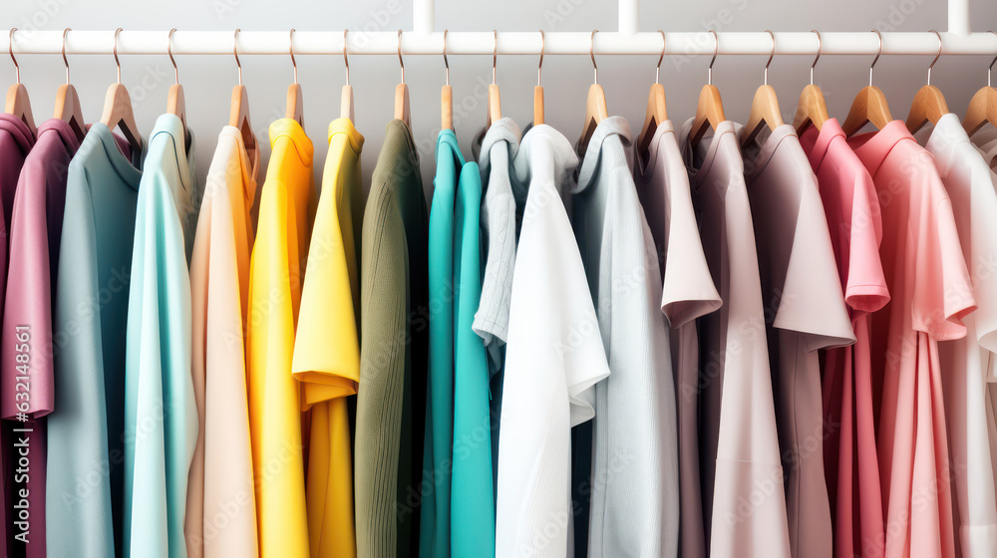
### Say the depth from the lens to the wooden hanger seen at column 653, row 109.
approximately 114.0 cm

